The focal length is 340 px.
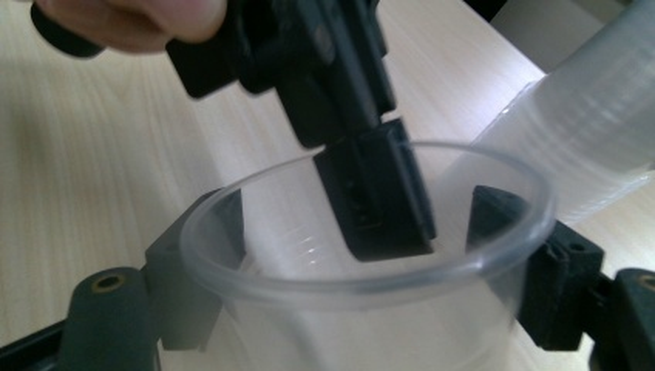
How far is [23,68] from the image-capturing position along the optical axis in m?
0.190

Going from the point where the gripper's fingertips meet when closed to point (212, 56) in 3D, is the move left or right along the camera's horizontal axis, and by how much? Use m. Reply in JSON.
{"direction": "left", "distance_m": 0.040}

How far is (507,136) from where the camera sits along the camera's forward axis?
17.4cm

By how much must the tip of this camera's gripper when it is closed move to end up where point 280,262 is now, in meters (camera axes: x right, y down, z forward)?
(-0.032, 0.033, 0.058)

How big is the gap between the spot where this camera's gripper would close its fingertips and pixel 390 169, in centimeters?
2.7

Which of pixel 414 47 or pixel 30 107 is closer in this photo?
pixel 30 107

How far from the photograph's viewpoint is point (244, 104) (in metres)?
0.232

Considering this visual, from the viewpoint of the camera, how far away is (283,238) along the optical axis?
0.583 ft

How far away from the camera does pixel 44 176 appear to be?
0.157 metres

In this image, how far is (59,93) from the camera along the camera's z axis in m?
0.188

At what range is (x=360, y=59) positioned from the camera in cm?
11.0

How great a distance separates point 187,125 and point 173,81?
1.65 inches

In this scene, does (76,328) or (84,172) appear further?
(84,172)

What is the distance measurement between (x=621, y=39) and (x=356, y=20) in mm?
113

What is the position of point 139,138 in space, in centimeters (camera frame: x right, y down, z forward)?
(-10.5, -2.6, 18.7)

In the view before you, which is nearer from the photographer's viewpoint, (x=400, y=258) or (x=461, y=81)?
(x=400, y=258)

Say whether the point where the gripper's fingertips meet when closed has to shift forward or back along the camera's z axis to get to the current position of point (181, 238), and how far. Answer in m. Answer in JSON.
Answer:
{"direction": "back", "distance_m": 0.033}

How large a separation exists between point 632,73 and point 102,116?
25.2 cm

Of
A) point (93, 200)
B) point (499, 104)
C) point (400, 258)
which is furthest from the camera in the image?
point (499, 104)

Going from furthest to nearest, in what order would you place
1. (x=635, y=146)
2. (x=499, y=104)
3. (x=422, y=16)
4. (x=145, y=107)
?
(x=422, y=16) → (x=499, y=104) → (x=145, y=107) → (x=635, y=146)

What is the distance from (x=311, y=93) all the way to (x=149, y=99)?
172 millimetres

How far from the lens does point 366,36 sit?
0.350ft

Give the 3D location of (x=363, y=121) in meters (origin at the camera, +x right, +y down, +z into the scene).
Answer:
(0.009, -0.015, 0.081)

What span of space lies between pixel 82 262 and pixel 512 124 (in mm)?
211

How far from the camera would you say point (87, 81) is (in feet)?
0.655

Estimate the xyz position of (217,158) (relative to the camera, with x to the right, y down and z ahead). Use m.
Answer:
(-0.064, -0.016, 0.197)

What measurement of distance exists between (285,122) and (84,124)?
116mm
